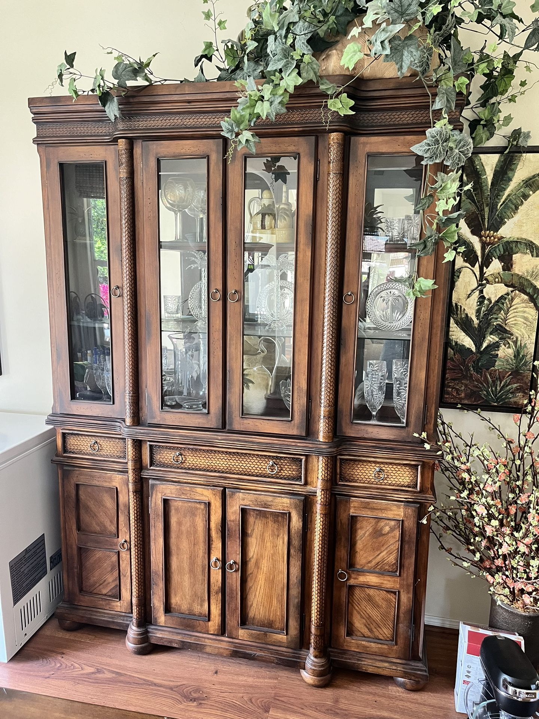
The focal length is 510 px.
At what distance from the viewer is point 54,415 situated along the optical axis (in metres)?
2.09

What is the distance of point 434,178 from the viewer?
5.32 ft

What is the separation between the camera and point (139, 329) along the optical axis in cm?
194

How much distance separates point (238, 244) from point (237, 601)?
1.36 m

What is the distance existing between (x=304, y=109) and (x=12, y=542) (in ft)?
6.41

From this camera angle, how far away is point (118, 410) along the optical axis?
2023 millimetres

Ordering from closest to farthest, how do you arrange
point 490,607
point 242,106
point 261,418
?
1. point 242,106
2. point 261,418
3. point 490,607

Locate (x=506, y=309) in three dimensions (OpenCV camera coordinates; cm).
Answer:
(96, -20, 207)

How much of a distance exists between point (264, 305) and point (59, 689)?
1.64m

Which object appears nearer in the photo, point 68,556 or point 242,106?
point 242,106

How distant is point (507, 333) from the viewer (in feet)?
6.83

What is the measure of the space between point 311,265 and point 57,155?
3.46 feet

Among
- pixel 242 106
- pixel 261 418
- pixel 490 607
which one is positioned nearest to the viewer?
pixel 242 106

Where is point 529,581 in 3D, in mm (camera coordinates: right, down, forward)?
(926, 792, 1825)

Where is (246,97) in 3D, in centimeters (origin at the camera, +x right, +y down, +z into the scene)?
(-7, -82, 159)

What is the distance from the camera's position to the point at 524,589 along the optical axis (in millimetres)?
1870

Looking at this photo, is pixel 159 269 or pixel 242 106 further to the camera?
pixel 159 269

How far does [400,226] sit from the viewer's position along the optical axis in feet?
5.70

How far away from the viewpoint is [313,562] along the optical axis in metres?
1.90

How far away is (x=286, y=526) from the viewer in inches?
75.2

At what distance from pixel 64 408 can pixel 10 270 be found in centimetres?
85

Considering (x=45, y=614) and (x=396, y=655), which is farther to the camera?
(x=45, y=614)

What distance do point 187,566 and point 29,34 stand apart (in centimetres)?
240
